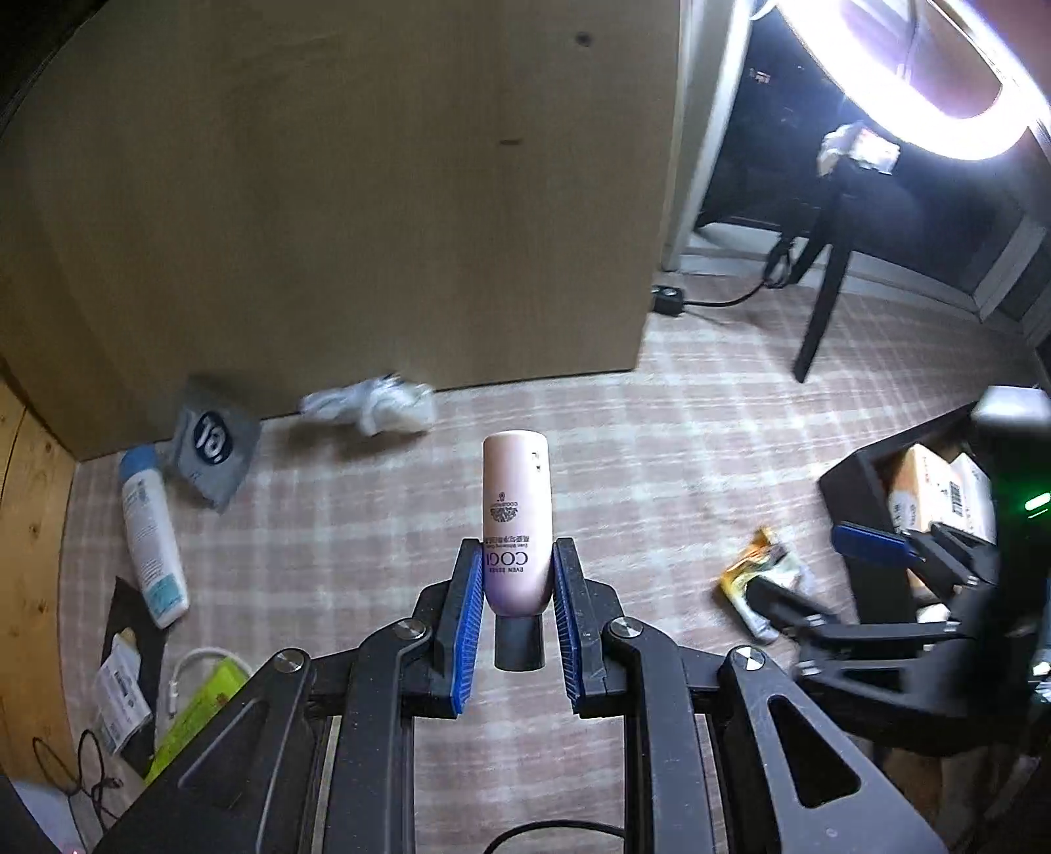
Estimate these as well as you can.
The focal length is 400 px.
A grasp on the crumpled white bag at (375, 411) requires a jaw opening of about three centimetres.
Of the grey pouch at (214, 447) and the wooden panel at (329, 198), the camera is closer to the wooden panel.
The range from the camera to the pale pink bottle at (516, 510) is eleven centimetres.
